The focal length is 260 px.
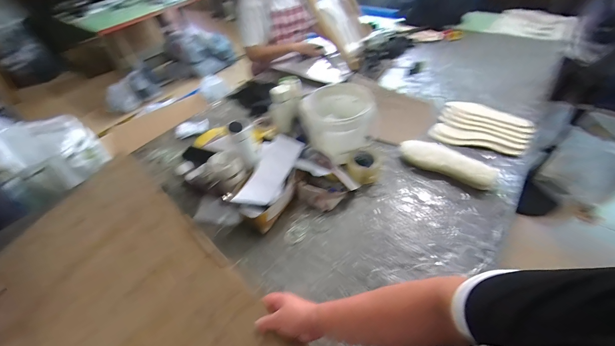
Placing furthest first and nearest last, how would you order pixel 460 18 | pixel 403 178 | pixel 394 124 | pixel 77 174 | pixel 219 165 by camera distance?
pixel 460 18 > pixel 77 174 > pixel 394 124 > pixel 403 178 > pixel 219 165

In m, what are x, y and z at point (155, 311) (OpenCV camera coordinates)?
(-0.308, 0.280, 0.527)

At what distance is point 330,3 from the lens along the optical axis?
1136 mm

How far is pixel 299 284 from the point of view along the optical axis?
2.067 ft

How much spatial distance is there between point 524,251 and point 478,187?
0.71 metres

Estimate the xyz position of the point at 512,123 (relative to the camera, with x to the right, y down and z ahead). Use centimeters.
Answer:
(73.0, -17.6, 92.8)

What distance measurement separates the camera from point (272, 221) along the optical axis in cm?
73.3

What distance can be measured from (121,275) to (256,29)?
1199 mm

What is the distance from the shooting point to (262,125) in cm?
107.3

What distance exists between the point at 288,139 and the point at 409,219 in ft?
1.39

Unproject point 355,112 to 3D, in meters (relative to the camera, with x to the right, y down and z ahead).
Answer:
(0.163, -0.203, 0.879)

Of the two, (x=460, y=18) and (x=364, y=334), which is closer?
(x=364, y=334)

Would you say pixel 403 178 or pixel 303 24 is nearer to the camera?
pixel 403 178

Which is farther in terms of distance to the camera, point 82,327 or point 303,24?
point 303,24

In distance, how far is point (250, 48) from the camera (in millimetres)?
1302

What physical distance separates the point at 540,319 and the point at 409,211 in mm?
549

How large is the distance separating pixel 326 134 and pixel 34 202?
1.32 m

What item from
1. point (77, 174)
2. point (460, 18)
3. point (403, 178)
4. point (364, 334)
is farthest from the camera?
point (460, 18)

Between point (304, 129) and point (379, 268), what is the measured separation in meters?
0.47

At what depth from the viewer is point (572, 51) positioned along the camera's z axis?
1.06 meters

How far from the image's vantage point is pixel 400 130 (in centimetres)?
95.1

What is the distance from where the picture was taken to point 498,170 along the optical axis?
820 millimetres

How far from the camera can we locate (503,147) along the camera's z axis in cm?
87.3
